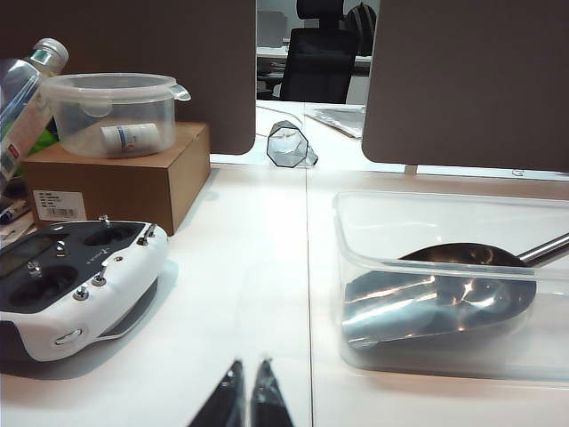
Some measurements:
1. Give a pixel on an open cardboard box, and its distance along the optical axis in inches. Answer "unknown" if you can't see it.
unknown
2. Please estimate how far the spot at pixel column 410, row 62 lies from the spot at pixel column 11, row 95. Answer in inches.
22.5 inches
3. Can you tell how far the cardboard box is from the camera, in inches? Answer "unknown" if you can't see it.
18.7 inches
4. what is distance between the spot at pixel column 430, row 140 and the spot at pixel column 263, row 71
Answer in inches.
109.4 inches
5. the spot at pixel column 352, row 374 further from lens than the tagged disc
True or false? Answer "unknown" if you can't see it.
unknown
